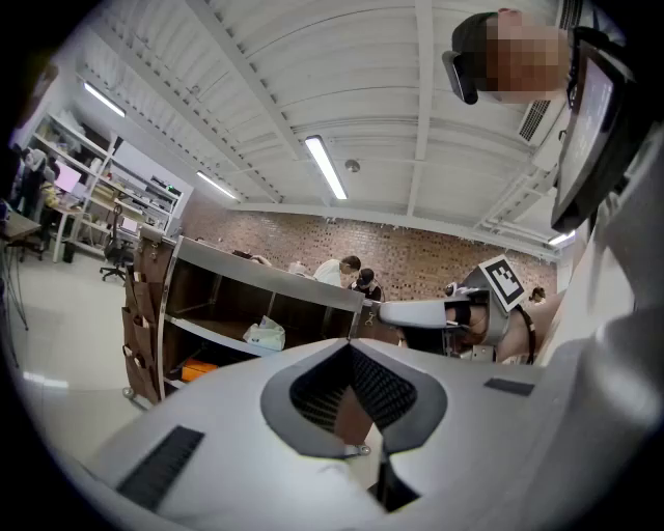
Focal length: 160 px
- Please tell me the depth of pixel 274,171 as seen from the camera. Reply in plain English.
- From the lens, pixel 274,171 is about 2.67 m away.
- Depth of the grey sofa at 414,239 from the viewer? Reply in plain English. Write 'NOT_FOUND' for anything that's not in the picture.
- NOT_FOUND
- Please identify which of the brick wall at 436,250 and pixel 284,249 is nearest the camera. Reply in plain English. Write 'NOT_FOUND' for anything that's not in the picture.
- Comparing the brick wall at 436,250 and pixel 284,249, the smaller distance from the camera belongs to the brick wall at 436,250.
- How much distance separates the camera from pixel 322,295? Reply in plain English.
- The camera sees pixel 322,295 at a depth of 0.57 m.
